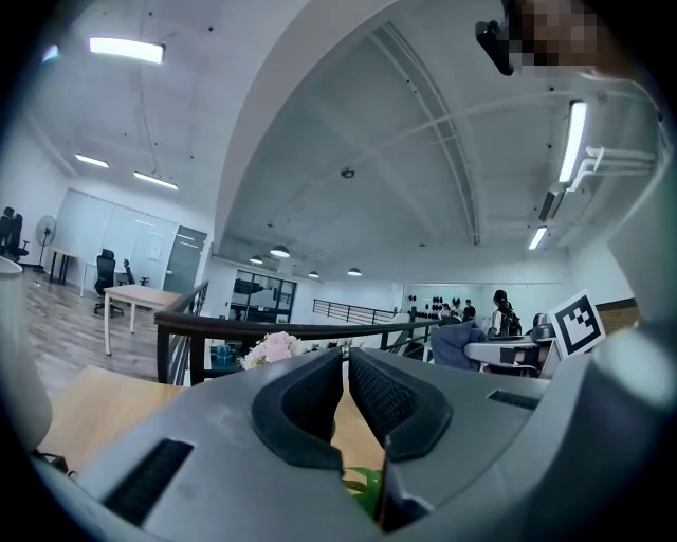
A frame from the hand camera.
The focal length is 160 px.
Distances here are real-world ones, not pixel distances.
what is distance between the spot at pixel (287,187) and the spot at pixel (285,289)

4.37 m

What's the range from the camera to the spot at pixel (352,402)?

0.56 m

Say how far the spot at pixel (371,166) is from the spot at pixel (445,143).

1.22 m

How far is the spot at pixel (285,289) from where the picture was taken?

6.47 m

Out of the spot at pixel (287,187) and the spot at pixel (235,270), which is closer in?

the spot at pixel (287,187)

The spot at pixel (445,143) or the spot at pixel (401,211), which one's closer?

the spot at pixel (445,143)

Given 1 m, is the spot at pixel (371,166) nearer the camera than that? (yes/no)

no

